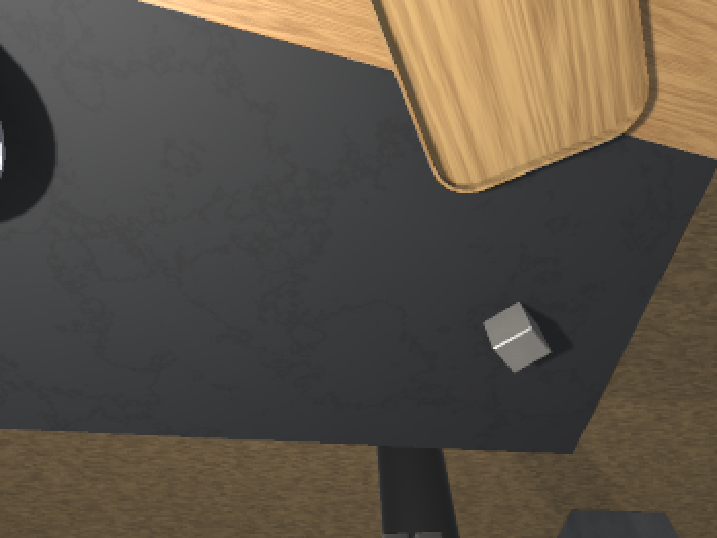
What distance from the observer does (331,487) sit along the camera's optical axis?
1976mm

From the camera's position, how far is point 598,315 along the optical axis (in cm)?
43.2

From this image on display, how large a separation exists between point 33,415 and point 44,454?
1.647 m

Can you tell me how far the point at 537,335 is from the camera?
15.66 inches

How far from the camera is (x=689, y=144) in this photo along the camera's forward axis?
0.351 meters

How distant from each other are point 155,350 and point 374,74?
0.940ft

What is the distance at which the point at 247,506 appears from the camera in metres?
2.023

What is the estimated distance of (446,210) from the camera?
0.375 m

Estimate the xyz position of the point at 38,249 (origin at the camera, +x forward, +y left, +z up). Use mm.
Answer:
(383, 234, 15)

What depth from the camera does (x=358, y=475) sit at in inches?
76.39

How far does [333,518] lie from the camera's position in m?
2.085

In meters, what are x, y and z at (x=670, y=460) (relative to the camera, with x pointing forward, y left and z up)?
(1.950, -1.181, -0.724)
